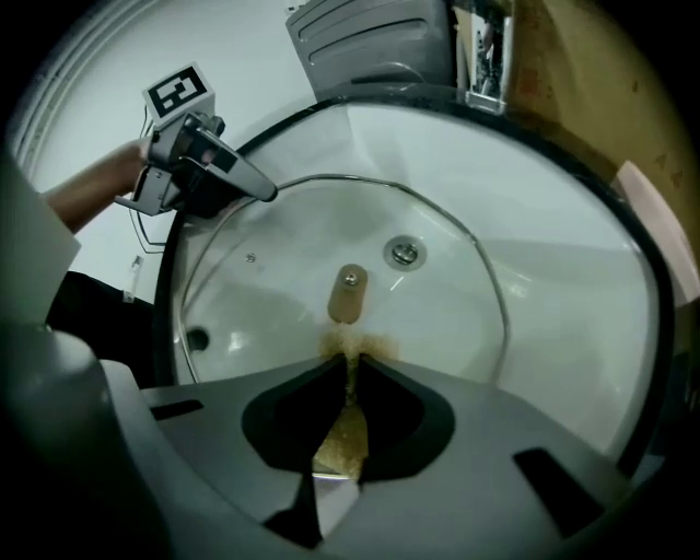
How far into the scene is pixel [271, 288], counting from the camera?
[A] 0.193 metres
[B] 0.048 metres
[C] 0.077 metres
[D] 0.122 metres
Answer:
[A]
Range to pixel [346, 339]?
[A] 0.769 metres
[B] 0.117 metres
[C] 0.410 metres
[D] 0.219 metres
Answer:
[B]
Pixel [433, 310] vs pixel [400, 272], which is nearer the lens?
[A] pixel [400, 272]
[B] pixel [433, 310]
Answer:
[B]
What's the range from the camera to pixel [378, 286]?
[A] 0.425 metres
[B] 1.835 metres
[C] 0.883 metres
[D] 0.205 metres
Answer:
[D]
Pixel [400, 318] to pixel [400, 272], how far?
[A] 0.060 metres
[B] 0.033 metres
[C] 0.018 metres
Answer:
[A]
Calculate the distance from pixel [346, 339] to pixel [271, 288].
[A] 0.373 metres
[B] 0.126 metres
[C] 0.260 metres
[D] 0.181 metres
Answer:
[B]
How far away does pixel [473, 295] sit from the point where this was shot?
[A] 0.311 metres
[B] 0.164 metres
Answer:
[B]
